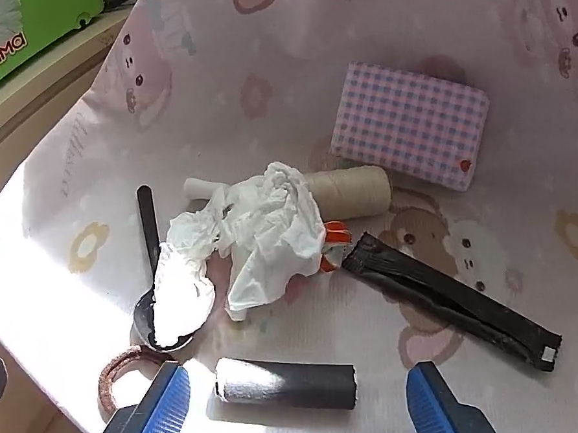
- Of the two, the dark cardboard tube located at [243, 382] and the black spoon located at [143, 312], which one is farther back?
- It's the black spoon.
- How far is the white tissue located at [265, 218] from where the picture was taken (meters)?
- Estimated at 0.148 m.
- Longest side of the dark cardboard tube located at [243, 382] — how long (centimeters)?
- Somewhere around 5.0 cm.
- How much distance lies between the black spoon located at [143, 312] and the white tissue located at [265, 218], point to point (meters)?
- 0.068 m
